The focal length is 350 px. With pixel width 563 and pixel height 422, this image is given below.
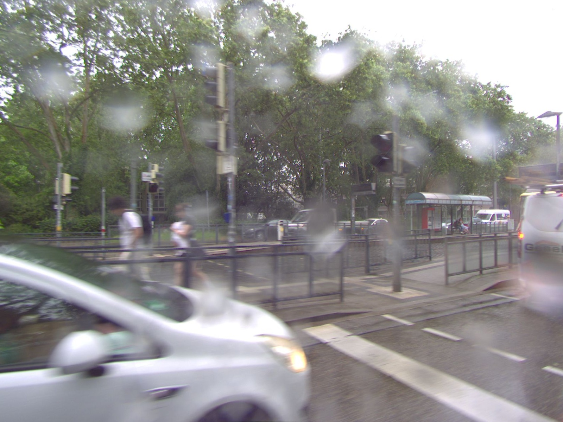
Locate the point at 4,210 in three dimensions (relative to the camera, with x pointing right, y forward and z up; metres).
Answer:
(-18.86, 22.61, 0.01)

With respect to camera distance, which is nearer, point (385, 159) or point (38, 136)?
point (385, 159)

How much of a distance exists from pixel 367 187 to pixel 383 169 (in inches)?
534

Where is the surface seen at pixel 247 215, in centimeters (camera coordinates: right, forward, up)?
(-325, 3216, -38)

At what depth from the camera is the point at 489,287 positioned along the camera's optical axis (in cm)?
660

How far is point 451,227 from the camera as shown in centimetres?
3279

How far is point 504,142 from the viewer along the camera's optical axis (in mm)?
55660

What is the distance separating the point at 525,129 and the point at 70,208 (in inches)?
2263

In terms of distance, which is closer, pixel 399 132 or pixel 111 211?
pixel 399 132

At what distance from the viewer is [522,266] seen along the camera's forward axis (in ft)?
21.3

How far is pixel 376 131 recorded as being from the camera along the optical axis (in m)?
7.09

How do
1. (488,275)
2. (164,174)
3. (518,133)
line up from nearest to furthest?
(488,275) < (164,174) < (518,133)

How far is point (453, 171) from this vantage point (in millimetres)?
42768

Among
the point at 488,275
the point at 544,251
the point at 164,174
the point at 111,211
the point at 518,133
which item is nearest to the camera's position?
the point at 544,251

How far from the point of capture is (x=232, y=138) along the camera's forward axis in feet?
23.3

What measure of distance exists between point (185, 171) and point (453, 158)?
30440 millimetres

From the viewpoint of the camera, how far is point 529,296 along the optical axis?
6.27 metres

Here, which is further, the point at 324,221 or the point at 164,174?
the point at 164,174

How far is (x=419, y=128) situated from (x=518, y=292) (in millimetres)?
3309

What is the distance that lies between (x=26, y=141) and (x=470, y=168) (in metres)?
45.2

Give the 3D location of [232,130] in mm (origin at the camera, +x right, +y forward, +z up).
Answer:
(-1010, 7042, 1573)

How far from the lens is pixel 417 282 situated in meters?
8.09

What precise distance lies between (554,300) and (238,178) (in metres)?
33.9
